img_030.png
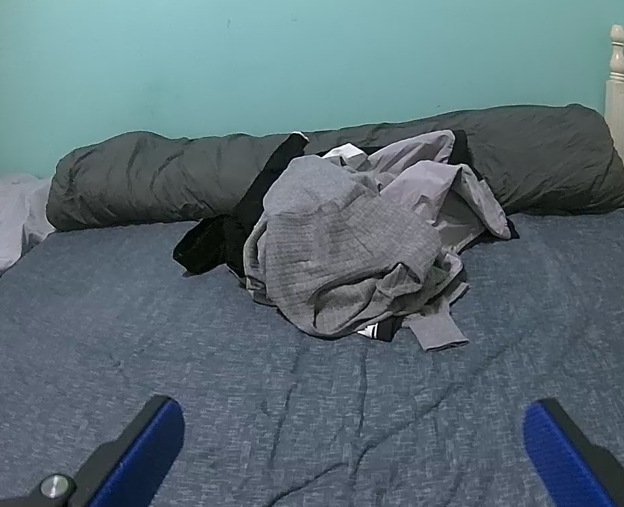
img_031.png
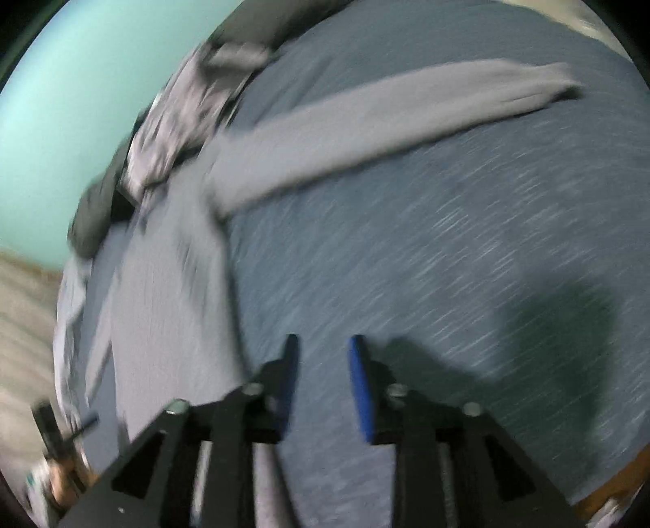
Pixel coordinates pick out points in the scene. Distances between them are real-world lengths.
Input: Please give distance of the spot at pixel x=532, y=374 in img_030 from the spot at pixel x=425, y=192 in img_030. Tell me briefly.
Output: Somewhere around 0.411 m.
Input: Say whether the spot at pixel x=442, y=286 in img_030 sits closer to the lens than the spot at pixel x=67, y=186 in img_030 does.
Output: yes
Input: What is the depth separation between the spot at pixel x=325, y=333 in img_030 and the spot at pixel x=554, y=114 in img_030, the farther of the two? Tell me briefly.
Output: Looks like 0.247 m.
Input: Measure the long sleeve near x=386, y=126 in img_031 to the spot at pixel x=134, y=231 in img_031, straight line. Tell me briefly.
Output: Around 0.631 m.
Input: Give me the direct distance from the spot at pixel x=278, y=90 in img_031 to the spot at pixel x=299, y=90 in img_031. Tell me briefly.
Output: ~0.088 m
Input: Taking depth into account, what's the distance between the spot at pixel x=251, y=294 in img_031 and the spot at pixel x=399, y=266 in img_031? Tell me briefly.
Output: Looks like 0.145 m.
